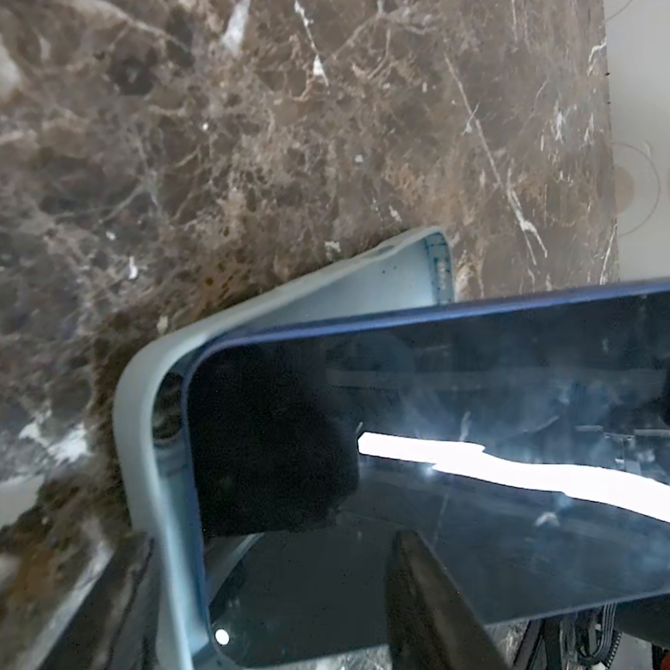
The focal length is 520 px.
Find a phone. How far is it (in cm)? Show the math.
Location: (475, 425)
Opposite edges: (485, 301), (526, 617)
Span in the image = sqrt((526 - 485)^2 + (617 - 301)^2) = 319 px
Physical span ≈ 7.1 cm
Depth = focal length * physical span / span in the image = 520 * 7.1 / 319 = 11.6 cm
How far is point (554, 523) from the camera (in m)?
0.120
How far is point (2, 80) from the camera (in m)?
0.090
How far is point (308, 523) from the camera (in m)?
0.110
